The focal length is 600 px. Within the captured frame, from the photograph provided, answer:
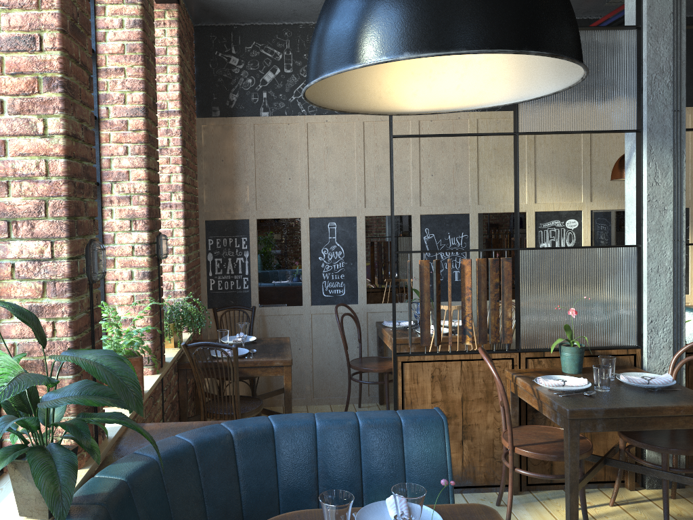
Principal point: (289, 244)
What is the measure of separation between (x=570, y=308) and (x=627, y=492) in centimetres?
110

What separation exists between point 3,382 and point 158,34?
11.5 ft

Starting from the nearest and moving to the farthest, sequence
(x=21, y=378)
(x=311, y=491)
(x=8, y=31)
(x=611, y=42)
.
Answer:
(x=21, y=378) < (x=8, y=31) < (x=311, y=491) < (x=611, y=42)

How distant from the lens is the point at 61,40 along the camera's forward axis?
1904 mm

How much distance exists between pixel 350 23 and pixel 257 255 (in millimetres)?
4227

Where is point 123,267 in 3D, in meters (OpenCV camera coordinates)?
(-0.88, 0.12, 3.14)

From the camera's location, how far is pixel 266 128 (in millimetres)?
5135

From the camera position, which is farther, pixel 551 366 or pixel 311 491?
pixel 551 366

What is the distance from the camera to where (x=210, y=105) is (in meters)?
5.13

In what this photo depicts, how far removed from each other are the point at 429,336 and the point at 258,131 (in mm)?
2497

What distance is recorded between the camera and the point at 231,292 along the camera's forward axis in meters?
5.18

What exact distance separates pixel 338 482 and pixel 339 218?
10.2ft

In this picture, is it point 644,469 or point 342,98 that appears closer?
point 342,98

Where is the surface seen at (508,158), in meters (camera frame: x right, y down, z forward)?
(1.90, -0.75, 5.19)

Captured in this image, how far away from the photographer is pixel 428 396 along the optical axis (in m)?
3.47

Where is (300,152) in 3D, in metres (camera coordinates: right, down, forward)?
(0.09, -0.79, 5.14)

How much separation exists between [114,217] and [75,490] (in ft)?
5.31

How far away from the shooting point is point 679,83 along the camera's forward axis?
11.1ft

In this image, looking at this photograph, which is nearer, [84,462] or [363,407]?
[84,462]

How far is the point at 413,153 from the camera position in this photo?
5163mm

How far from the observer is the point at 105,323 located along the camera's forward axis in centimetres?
254

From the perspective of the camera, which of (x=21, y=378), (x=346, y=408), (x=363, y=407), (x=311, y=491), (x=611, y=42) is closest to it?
(x=21, y=378)

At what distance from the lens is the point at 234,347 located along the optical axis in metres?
3.46
